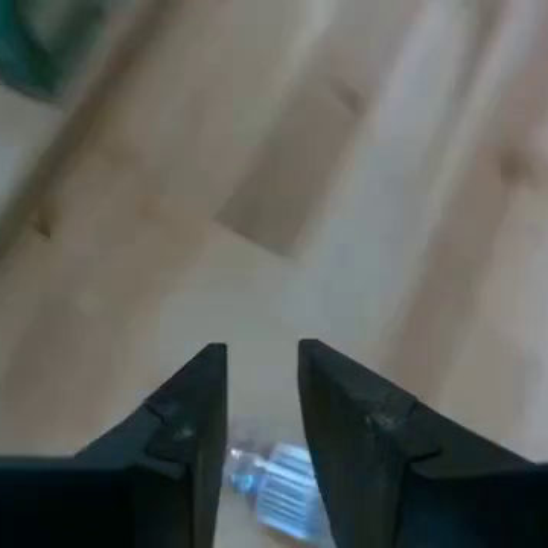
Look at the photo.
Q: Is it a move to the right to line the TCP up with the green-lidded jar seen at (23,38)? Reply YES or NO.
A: NO.
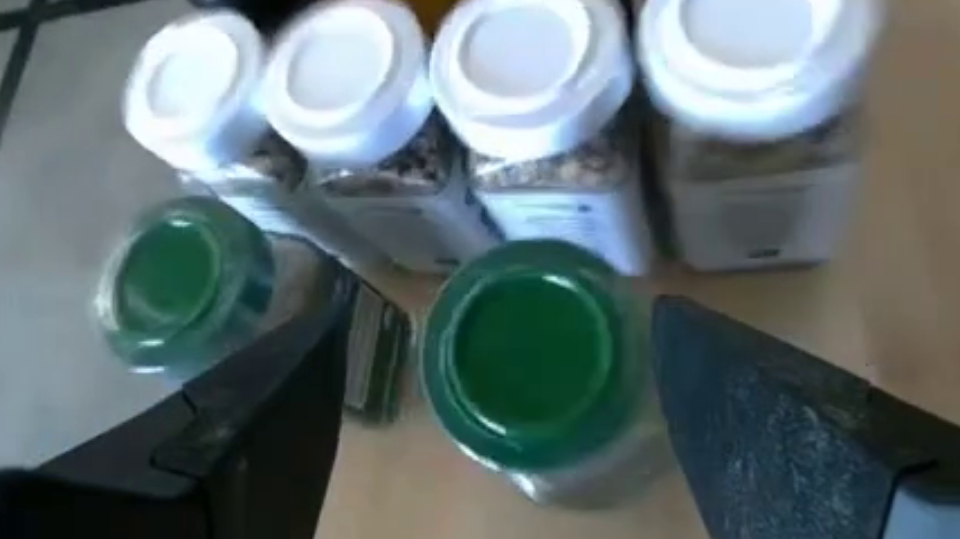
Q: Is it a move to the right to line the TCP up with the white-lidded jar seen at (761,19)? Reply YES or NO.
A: YES.
